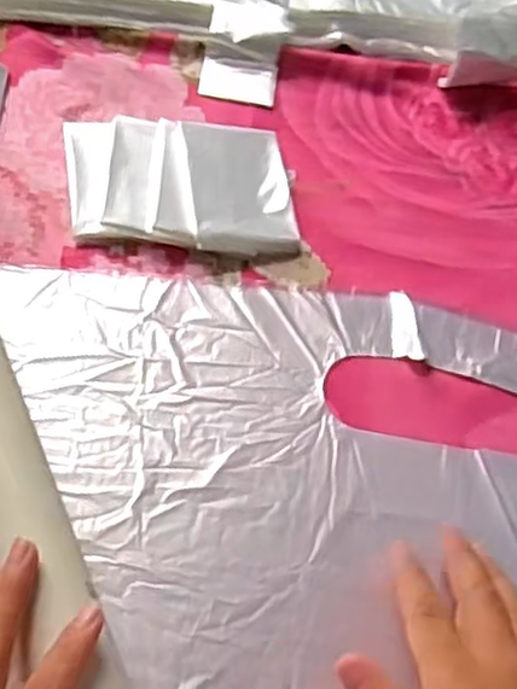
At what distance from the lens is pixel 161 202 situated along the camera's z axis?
46.5 centimetres

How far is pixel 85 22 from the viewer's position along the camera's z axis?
1.778 ft

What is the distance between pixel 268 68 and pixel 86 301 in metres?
0.214

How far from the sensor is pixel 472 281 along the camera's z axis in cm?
48.7

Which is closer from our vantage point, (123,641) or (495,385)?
(123,641)

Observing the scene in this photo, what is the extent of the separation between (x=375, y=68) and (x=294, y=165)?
99mm

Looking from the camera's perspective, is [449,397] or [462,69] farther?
[462,69]

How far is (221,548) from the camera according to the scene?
0.392m

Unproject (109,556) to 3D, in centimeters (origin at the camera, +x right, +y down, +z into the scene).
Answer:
(-7.0, 9.9, 38.1)

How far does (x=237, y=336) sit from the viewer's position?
1.472 feet

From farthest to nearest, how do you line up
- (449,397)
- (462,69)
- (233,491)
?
(462,69), (449,397), (233,491)

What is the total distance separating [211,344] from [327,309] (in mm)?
70

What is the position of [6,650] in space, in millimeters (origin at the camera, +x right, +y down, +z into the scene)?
(-97, 118, 310)

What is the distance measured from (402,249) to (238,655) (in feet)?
0.826

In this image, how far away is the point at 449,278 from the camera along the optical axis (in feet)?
1.598

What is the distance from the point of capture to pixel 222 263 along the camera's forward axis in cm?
46.8

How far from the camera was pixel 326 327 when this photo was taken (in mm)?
457

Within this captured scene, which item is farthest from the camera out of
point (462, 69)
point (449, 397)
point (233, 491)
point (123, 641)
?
point (462, 69)

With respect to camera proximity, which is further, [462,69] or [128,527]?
[462,69]

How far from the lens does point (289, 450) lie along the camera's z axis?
0.420 metres

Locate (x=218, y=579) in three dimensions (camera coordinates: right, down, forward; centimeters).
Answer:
(-1.9, 11.0, 38.3)

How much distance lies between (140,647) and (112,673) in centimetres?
4.1
